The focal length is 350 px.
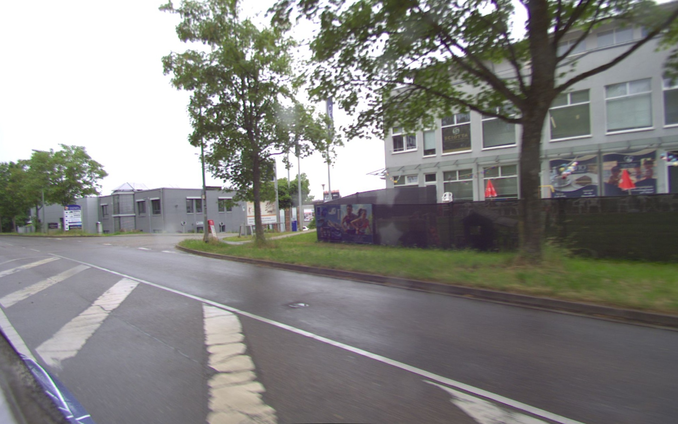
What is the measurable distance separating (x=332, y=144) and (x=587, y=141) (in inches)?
574

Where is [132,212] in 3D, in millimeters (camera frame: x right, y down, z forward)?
(-26433, 206, 46285)

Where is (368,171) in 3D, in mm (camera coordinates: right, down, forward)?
(2547, -2750, 25454)

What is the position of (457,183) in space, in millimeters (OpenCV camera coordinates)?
(8117, -1747, 23027)

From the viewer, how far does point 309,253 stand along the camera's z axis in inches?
425

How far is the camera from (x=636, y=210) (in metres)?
9.70

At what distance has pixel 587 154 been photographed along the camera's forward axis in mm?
18836

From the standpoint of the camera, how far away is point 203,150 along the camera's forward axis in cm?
1337

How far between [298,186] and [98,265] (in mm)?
15842

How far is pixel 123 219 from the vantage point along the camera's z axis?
1804 inches

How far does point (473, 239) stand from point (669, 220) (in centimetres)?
511

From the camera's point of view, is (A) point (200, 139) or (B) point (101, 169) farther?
(B) point (101, 169)

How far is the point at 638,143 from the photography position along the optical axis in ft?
58.1

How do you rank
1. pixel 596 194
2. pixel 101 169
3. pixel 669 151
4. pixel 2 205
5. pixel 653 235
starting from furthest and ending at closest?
1. pixel 2 205
2. pixel 101 169
3. pixel 669 151
4. pixel 596 194
5. pixel 653 235

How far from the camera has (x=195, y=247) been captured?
578 inches

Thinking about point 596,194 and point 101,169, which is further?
point 101,169

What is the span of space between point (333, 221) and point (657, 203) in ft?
37.1

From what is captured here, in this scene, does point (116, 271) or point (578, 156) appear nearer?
point (116, 271)

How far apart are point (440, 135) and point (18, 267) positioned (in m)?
22.0

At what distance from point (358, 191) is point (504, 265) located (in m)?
13.1

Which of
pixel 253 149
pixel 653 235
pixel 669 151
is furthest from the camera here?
pixel 669 151

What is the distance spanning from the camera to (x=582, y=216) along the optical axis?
1044 centimetres

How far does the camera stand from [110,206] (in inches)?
1986
